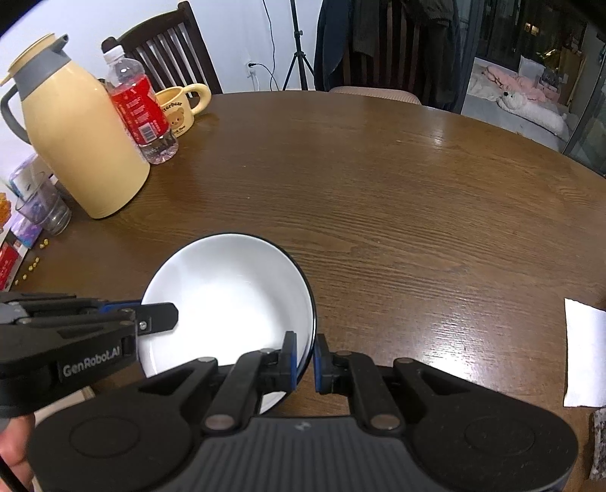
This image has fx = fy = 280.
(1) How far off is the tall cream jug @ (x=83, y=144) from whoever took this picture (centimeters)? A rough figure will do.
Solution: 26 centimeters, roughly.
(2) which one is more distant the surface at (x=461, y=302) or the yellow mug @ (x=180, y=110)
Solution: The yellow mug @ (x=180, y=110) lies farther out.
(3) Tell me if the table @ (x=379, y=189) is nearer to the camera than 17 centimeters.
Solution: No.
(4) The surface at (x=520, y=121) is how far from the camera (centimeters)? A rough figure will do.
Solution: Its depth is about 162 centimeters.
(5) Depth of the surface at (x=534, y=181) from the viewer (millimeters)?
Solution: Its depth is about 330 millimeters.
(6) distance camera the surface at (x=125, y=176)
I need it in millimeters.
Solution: Looks like 353 millimeters.
